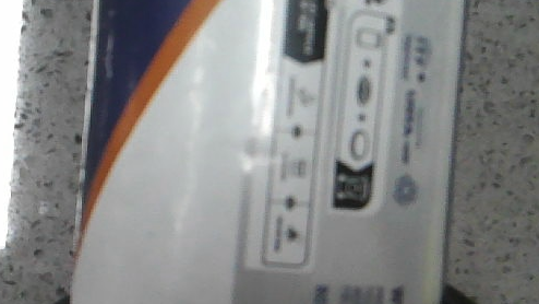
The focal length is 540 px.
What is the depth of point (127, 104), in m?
0.08
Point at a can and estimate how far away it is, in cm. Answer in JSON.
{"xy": [255, 288], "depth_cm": 7.3}
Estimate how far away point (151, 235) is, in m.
0.08
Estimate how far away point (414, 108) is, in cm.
7.9
